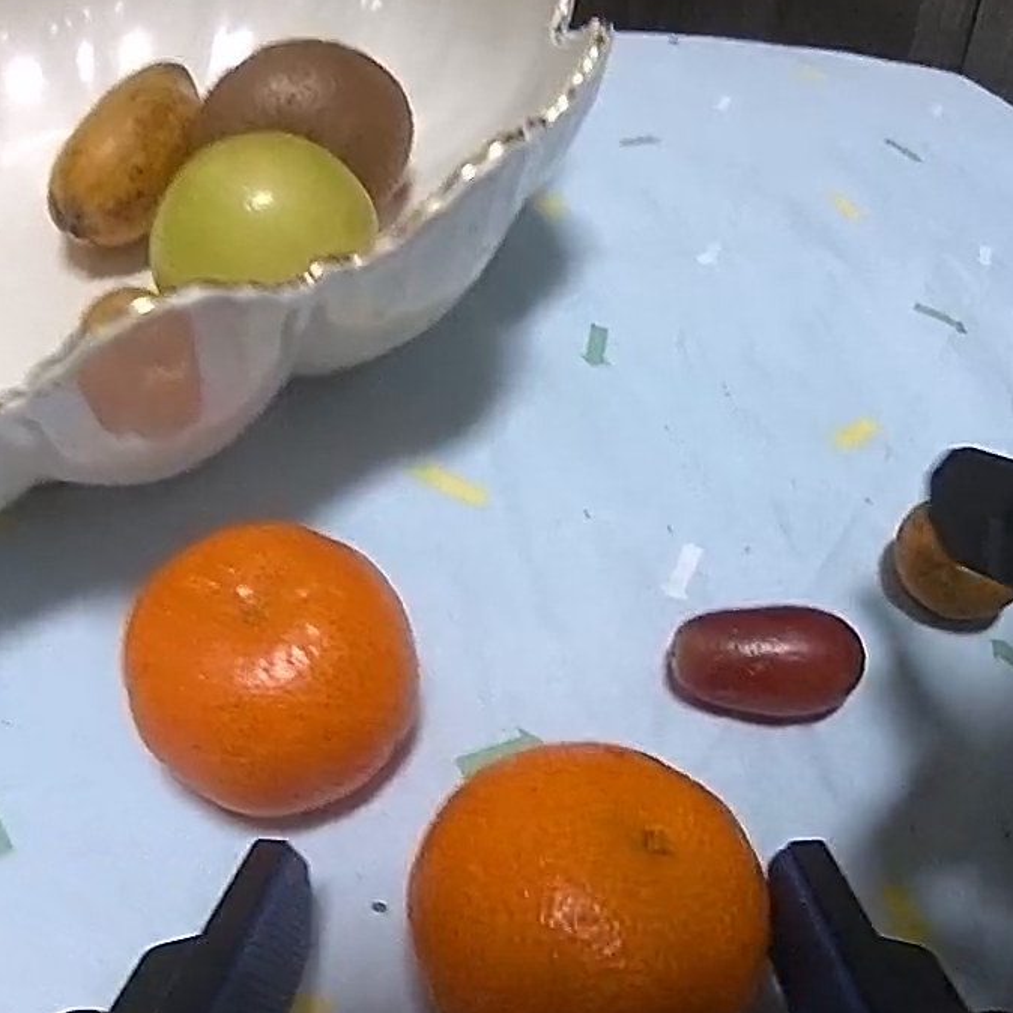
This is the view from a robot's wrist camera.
The physical width of the red date at pixel 785,660 comes out to 19 millimeters.
Looking through the camera, the large orange at pixel 585,898 is about 101 millimeters away.
The distance between the lens and the red date at pixel 785,660 is 149 millimeters.
